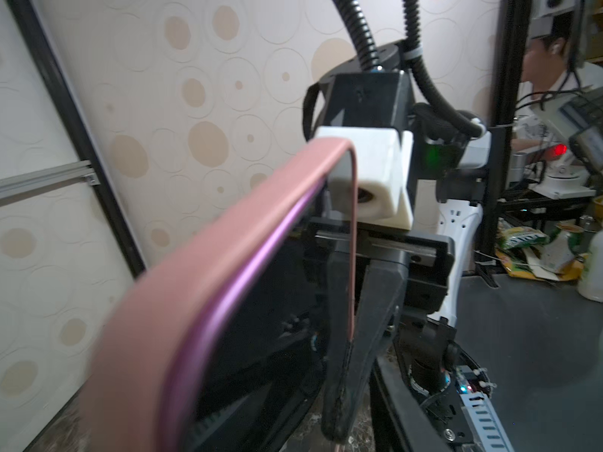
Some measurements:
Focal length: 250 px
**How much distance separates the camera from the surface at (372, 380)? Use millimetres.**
approximately 88 millimetres

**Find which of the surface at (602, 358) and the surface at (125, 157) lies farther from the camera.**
the surface at (125, 157)

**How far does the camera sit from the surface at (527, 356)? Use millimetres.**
approximately 461 millimetres

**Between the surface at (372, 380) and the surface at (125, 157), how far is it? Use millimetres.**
approximately 822 millimetres

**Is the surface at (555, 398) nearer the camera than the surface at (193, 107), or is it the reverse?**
the surface at (555, 398)

